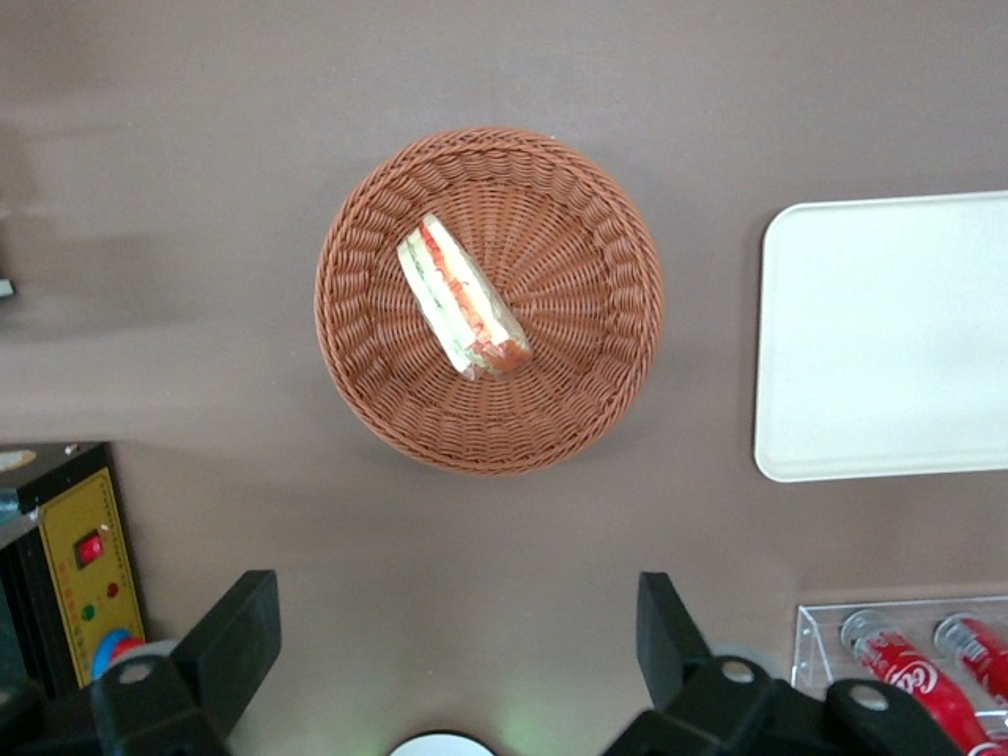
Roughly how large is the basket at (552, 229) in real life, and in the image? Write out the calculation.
True size ≈ 29.0 cm
Opposite edges: (315, 301), (662, 301)
Size in the image = 662 - 315 = 347 px
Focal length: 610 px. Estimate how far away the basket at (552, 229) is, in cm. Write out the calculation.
Depth = focal length × true size / size in the image = 610 × 29.0 / 347 = 51.0 cm
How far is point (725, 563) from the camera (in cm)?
63.5
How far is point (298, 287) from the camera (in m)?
0.56
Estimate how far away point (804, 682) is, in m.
0.67
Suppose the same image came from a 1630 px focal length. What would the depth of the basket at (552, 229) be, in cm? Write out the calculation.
Depth = focal length × true size / size in the image = 1630 × 29.0 / 347 = 136.2 cm
